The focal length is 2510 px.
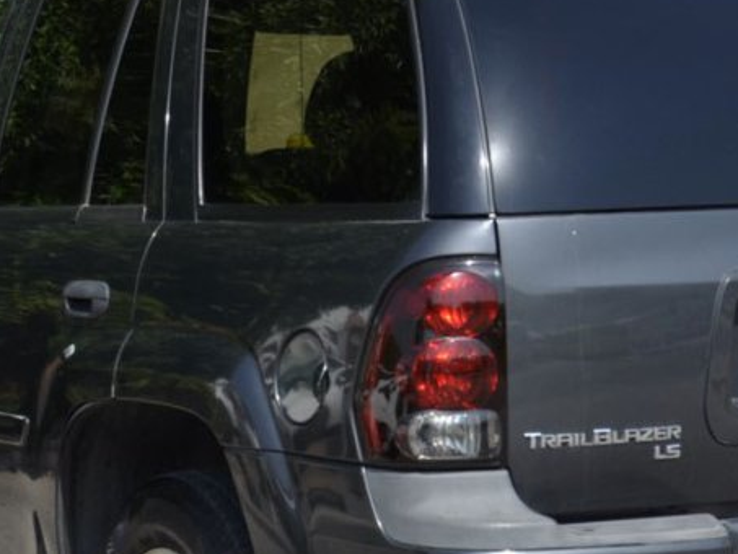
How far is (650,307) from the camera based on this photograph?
4.57m

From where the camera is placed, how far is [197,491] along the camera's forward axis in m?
5.04

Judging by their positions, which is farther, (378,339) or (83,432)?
(83,432)

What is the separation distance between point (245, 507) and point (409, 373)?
0.53m

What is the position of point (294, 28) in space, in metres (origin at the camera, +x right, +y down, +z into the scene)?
(-0.15, -0.51, 5.17)

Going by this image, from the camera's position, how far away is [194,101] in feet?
17.5

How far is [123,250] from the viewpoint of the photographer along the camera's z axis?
17.6ft

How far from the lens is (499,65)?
470cm

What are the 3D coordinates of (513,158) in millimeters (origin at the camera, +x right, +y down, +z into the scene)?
(265, -216, 4603)

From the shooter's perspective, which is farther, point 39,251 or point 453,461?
point 39,251

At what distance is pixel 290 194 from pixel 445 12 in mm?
499

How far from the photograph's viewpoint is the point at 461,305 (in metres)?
4.49

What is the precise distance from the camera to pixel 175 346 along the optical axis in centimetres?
505

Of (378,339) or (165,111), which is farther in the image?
(165,111)

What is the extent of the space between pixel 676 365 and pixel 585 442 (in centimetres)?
23

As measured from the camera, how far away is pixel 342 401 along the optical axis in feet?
15.0

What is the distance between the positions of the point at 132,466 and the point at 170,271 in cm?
54

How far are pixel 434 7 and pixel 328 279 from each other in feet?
1.85

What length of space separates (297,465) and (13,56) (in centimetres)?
186

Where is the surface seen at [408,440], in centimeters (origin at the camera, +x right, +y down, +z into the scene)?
(7, 29, 448)

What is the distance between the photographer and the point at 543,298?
14.8ft
